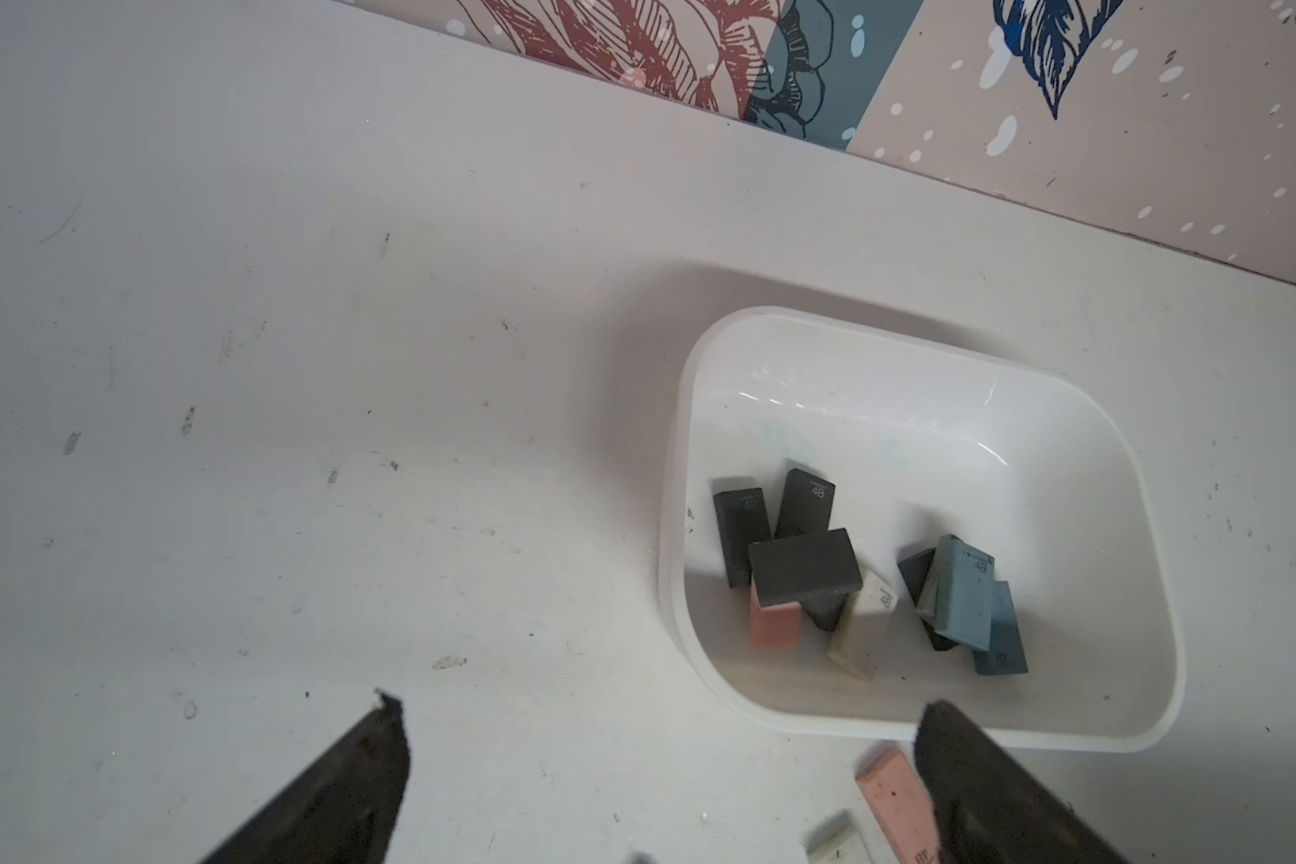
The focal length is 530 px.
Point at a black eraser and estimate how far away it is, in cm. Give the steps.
Pixel: (803, 566)
Opposite edges: (753, 581), (857, 563)
Apparent size = sqrt((857 - 753)**2 + (581 - 563)**2) = 106 px
Physical size ~ 4.5 cm
Depth = focal length * physical size / apparent size = 530 * 4.5 / 106 = 22.5 cm
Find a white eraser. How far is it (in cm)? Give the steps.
Pixel: (861, 632)
Opposite edges: (847, 670), (883, 581)
Apparent size = sqrt((883 - 847)**2 + (670 - 581)**2) = 96 px
Physical size ~ 4.5 cm
Depth = focal length * physical size / apparent size = 530 * 4.5 / 96 = 24.8 cm
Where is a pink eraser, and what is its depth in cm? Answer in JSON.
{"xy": [892, 787], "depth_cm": 24.5}
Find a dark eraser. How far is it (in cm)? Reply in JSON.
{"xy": [740, 504], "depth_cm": 26.7}
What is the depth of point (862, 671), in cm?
25.5
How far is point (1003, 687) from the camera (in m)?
0.279
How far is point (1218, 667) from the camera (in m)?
0.324
